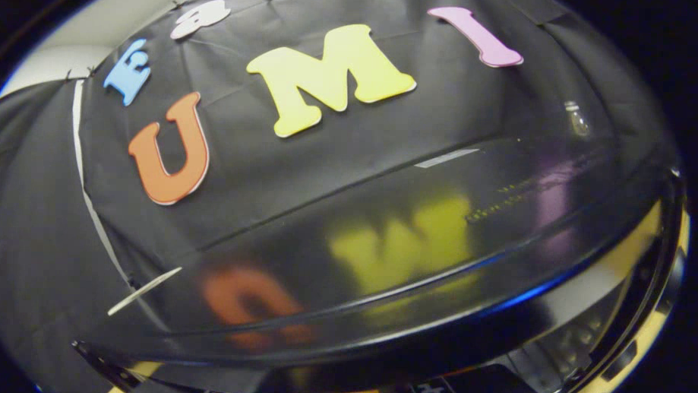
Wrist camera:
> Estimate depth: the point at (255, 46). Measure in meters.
0.519 meters
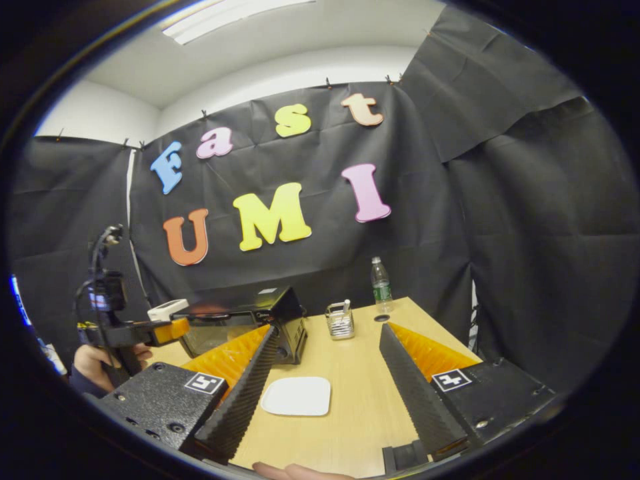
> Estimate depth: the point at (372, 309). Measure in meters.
0.756 meters
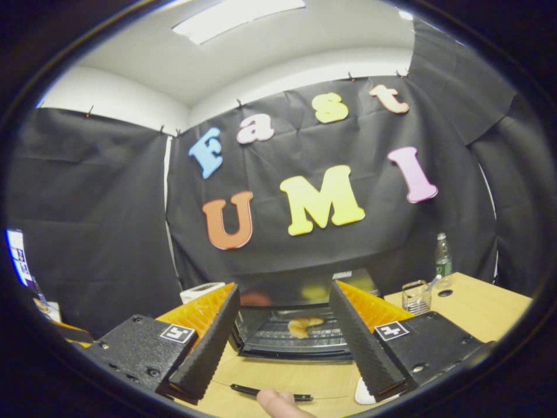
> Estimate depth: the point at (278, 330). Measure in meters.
0.390 meters
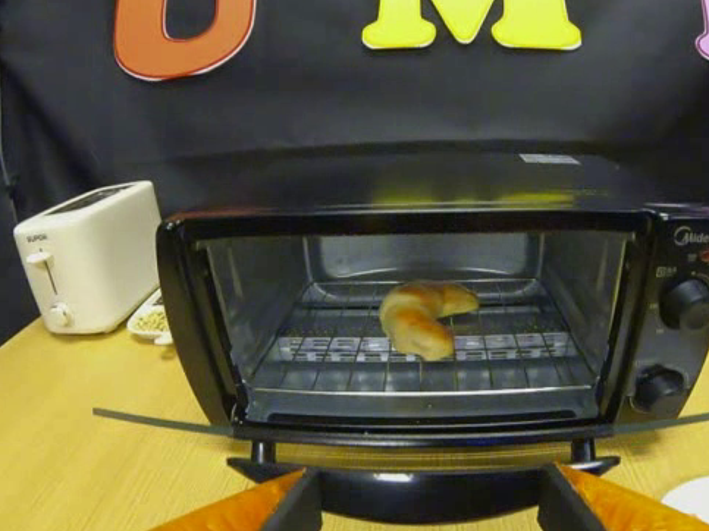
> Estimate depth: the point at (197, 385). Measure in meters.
0.276 meters
